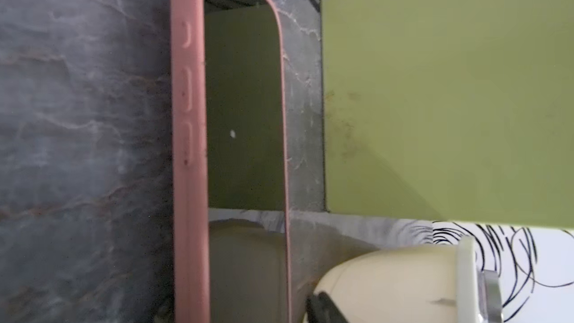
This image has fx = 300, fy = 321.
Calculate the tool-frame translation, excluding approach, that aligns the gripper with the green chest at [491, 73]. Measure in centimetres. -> Move 13 centimetres right and 4 centimetres up to align with the green chest at [491, 73].
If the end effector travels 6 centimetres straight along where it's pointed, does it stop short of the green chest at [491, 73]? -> yes
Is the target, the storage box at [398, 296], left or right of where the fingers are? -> Right, no doubt.
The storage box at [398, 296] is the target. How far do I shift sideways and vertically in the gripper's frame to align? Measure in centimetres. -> The alignment correction needed for the storage box at [398, 296] in the gripper's own frame is 7 centimetres right and 3 centimetres down.
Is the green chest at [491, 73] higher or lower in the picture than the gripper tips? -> The green chest at [491, 73] is higher in the picture.
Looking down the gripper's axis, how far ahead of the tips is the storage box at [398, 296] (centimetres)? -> 3 centimetres ahead.
